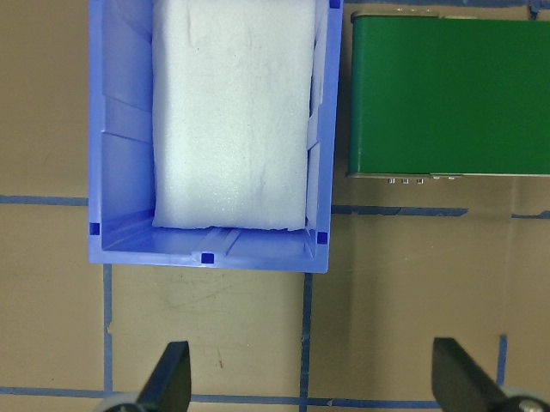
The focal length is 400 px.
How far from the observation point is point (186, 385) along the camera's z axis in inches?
5.58

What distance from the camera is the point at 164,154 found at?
1.408 feet

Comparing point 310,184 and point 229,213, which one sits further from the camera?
point 229,213

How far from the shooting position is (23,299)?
18.89 inches

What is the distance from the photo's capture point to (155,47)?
0.421 meters

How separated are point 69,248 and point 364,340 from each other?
371mm

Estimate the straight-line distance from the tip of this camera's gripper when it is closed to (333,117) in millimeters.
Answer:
211

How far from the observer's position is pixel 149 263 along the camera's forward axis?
1.100 ft

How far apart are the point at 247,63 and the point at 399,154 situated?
0.183 metres

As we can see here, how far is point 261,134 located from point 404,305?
0.264 metres

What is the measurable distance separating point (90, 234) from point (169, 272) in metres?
0.156

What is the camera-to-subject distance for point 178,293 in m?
0.478

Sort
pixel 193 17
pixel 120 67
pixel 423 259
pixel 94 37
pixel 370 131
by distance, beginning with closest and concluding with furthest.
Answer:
pixel 94 37 < pixel 120 67 < pixel 370 131 < pixel 193 17 < pixel 423 259

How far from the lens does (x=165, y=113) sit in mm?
426

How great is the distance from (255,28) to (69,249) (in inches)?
13.08

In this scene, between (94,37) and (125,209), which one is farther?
(125,209)

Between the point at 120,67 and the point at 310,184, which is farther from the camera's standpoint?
the point at 310,184

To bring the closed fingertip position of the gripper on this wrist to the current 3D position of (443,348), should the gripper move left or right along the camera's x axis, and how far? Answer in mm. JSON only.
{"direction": "right", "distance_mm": 44}

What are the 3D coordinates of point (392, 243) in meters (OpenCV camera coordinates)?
(0.136, 0.042, 0.473)

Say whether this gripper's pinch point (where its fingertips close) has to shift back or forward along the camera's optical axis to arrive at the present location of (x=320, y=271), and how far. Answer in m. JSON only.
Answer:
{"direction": "forward", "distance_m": 0.173}

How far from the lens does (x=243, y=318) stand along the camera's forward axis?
1.576 feet

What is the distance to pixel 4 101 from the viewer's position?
46.0 cm

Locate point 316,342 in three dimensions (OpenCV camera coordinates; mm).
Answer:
(48, 163, 483)

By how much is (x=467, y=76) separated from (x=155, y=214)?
0.347 meters

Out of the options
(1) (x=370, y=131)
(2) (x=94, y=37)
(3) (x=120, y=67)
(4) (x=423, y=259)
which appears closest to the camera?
(2) (x=94, y=37)

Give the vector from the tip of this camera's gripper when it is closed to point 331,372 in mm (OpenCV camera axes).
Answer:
(53, 144, 325)

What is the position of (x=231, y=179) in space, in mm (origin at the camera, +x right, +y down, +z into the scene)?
(-49, -30, 431)
